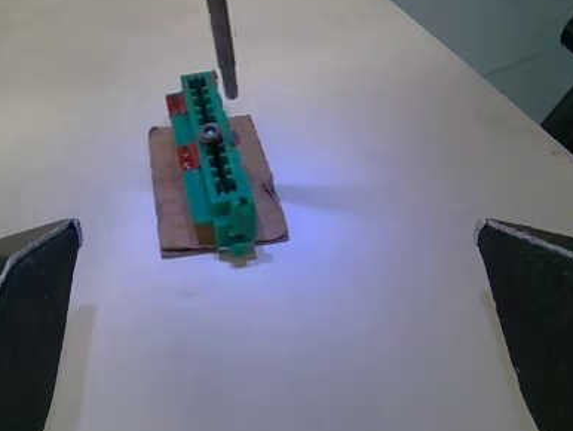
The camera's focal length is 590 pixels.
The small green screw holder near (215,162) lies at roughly 13 centimetres from the camera.
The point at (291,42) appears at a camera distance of 18 centimetres.
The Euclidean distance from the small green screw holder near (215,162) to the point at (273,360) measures 4 centimetres.
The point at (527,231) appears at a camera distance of 9 centimetres.
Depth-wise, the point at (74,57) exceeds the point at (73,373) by 6 centimetres.
